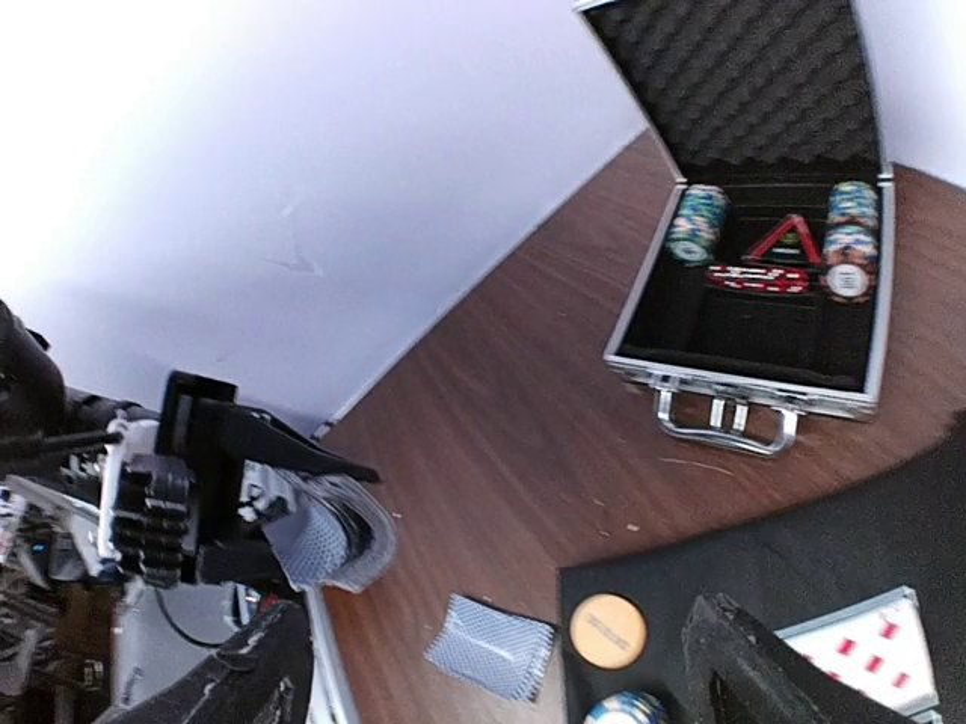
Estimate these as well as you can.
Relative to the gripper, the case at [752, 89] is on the right.
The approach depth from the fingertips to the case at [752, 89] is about 32.1 cm.
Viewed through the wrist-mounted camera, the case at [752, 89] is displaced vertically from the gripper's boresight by 15.1 cm up.
